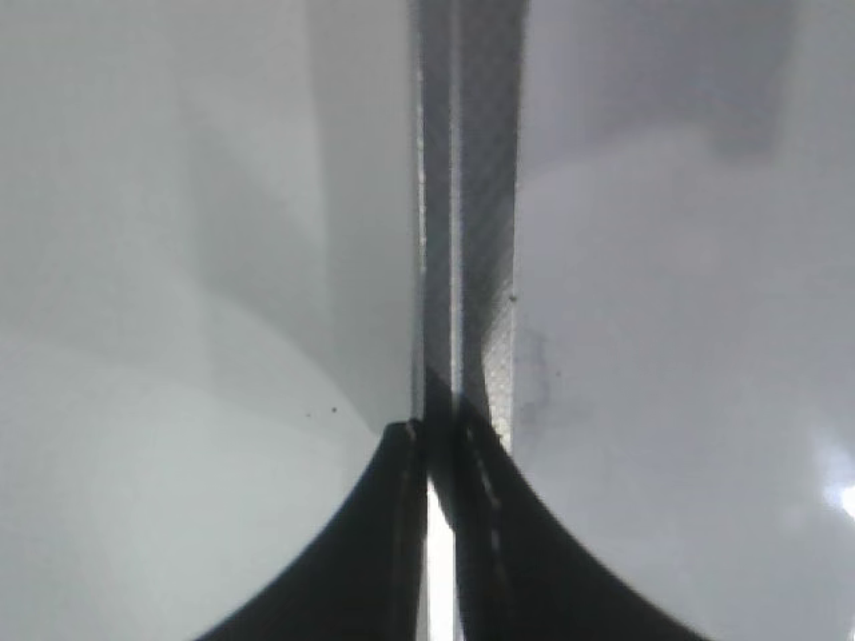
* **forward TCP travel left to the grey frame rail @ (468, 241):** 1.0 centimetres
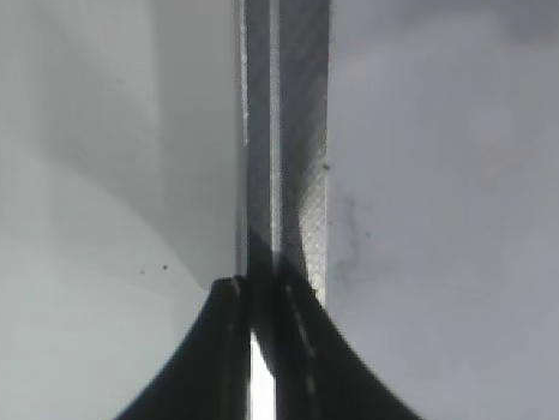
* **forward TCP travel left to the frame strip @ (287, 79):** 0.9 centimetres
